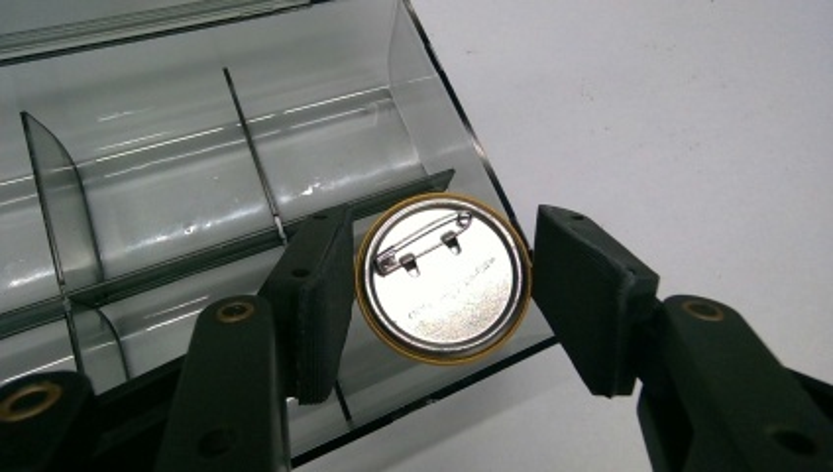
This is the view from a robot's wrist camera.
- What width must the gripper clear to close on the round pin badge at [443, 280] (cm)? Tell me briefly.
- The round pin badge at [443, 280]: about 4.0 cm.
